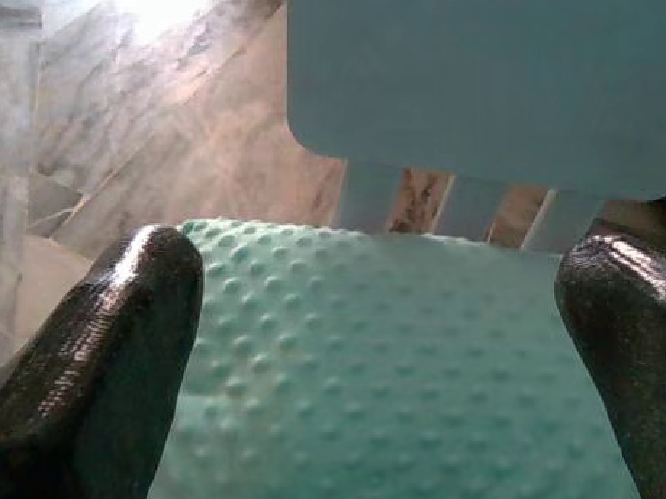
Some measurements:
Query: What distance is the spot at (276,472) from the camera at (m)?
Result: Around 0.332 m
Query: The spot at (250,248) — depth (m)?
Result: Around 0.419 m
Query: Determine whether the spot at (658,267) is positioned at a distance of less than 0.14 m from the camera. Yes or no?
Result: Yes
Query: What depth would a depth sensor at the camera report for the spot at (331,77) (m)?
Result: Around 0.412 m
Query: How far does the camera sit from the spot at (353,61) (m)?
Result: Around 0.404 m
